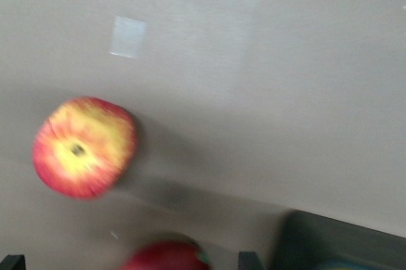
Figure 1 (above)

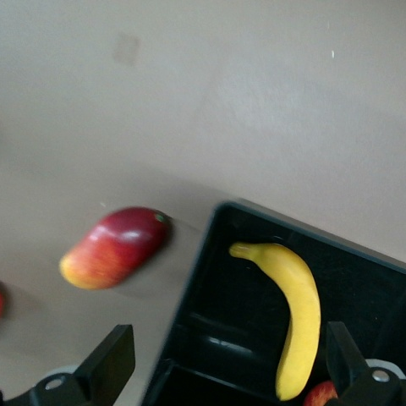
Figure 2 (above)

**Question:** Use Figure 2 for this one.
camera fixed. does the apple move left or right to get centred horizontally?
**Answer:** Left

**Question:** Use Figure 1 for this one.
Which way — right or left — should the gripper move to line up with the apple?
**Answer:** Left

